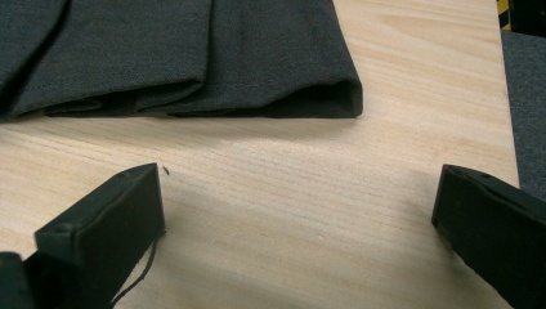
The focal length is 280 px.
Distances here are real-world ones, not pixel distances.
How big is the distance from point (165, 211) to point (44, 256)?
2.10 inches

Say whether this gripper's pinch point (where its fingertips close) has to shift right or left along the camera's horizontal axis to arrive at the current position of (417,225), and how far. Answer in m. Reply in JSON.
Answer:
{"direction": "right", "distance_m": 0.044}

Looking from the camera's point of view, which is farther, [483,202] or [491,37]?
[491,37]

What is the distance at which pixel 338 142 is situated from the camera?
0.384 ft

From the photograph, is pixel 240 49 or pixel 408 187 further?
pixel 240 49

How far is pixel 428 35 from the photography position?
14.5 cm

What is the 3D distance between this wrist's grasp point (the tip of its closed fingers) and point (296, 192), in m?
0.010

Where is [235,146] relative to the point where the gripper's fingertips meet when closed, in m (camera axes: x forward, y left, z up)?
(0.004, 0.024, 0.010)

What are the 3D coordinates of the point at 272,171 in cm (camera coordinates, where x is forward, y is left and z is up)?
(11.1, 0.0, -0.7)

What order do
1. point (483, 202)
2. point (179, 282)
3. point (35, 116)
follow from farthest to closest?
point (35, 116)
point (179, 282)
point (483, 202)

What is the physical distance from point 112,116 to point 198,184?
0.053 m

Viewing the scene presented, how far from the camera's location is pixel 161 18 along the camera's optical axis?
5.39 inches

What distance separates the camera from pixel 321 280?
0.093 m

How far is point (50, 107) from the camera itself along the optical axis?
0.122 m

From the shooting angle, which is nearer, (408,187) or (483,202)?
(483,202)

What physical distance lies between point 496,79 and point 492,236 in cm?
10.1

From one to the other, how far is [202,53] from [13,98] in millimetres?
86

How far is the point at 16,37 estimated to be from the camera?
0.441ft

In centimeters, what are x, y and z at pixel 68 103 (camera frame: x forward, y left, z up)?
(12.1, 8.8, 2.2)

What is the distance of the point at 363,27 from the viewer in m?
0.147

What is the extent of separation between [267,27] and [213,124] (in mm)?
58

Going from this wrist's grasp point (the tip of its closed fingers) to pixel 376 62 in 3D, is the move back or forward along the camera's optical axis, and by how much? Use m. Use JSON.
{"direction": "forward", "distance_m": 0.024}

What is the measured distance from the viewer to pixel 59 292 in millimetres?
51

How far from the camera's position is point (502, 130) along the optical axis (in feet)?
0.388

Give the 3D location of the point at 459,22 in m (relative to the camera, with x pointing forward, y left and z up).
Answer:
(0.149, -0.100, 0.071)

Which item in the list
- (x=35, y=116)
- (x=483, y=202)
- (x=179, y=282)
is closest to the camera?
(x=483, y=202)

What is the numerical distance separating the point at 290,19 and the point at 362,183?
0.091 metres
